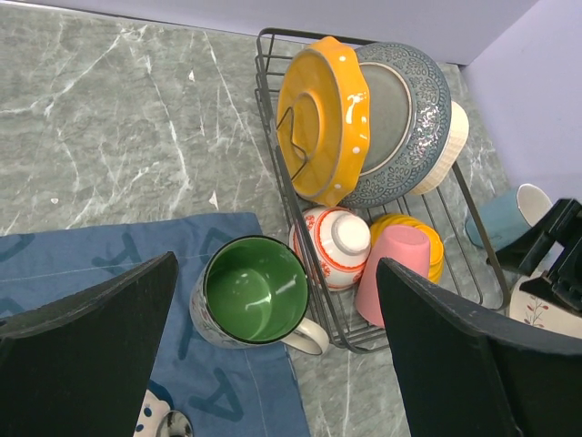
Measured from the camera, the closer of the point at 38,324 and the point at 160,349 is the point at 38,324.
The distance between the lens and the point at 85,418 is 9 cm.
From the viewpoint of this photo, the point at 52,233 is 38 cm away.
Of the point at 345,286 and the point at 493,97, the one farther from the camera is the point at 493,97.
Along the camera's viewing axis, the point at 18,236 is 36 cm out.
